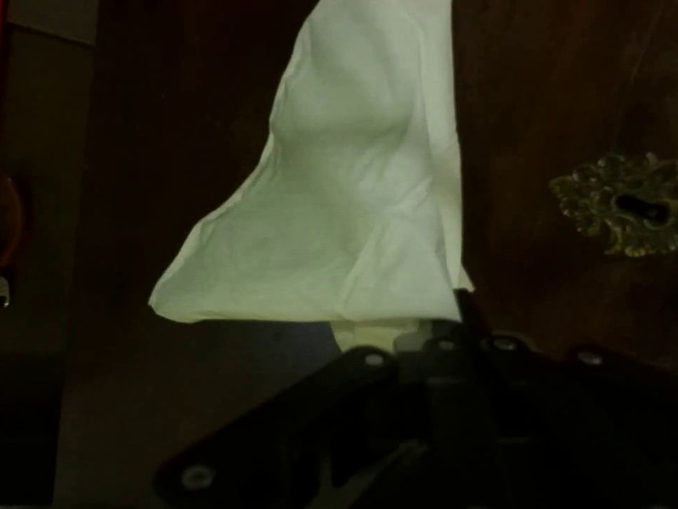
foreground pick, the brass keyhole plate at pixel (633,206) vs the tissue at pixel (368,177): The tissue.
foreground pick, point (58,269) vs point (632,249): Point (632,249).
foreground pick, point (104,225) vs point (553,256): Point (553,256).
